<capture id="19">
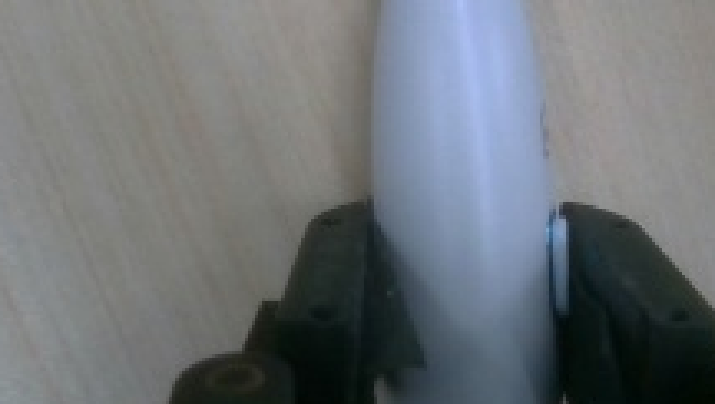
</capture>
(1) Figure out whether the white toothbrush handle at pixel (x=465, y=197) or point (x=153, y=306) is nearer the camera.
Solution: The white toothbrush handle at pixel (x=465, y=197).
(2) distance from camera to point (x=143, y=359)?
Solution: 11.8cm.
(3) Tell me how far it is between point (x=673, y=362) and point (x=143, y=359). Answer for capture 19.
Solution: 8.2cm.
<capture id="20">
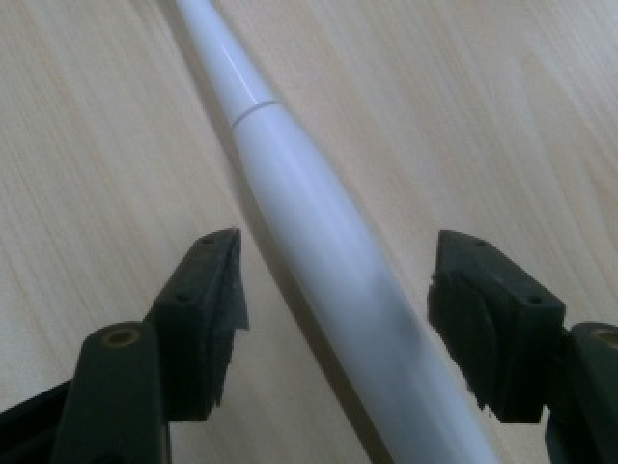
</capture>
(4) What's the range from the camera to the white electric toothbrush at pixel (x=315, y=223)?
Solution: 11.4cm.
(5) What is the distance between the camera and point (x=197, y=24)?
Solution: 13.1cm.
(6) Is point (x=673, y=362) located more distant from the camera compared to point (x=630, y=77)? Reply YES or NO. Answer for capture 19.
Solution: NO.
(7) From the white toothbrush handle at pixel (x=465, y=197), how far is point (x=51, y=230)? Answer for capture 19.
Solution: 6.9cm.
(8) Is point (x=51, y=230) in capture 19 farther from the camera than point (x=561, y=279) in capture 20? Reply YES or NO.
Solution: NO.
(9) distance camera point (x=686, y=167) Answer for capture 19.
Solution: 11.5cm.
